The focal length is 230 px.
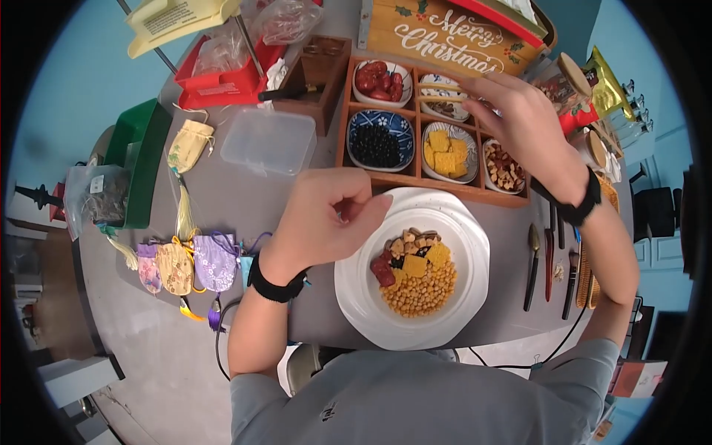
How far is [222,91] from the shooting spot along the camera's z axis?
30.6 centimetres

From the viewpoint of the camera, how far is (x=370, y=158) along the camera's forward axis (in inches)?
12.08

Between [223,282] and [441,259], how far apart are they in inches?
12.73

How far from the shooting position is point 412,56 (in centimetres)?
35.2

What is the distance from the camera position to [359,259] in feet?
0.901

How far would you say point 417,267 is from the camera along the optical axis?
0.989 feet

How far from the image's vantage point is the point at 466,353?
103.9 cm

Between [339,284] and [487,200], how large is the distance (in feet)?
0.786

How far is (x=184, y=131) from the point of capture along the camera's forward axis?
0.984 feet

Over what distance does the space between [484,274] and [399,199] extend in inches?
6.52

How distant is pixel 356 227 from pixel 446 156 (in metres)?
0.208

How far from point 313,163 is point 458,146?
22.4 centimetres

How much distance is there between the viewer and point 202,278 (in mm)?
286

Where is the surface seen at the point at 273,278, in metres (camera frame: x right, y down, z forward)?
(-0.076, 0.055, 0.206)

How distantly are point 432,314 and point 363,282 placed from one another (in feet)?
0.369

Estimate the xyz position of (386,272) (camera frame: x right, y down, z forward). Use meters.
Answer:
(0.042, 0.064, 0.278)

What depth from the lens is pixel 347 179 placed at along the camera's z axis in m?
0.178

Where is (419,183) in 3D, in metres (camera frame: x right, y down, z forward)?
(0.087, -0.049, 0.288)

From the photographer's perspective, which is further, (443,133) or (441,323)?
(443,133)
